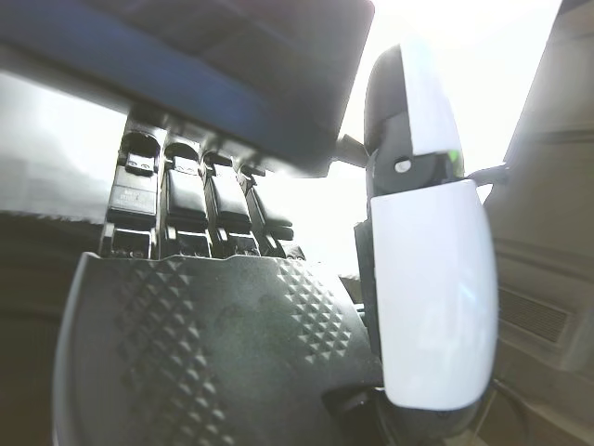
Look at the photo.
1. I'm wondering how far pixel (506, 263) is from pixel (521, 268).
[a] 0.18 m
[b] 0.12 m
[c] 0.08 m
c
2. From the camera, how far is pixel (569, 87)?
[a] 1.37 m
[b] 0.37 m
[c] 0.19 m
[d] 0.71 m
a
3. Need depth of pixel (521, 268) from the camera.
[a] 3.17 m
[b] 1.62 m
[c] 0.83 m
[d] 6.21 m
b
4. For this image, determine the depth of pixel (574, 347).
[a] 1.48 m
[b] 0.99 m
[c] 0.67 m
a
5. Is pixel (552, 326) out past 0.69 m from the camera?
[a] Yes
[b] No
a
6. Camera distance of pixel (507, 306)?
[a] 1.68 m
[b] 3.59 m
a
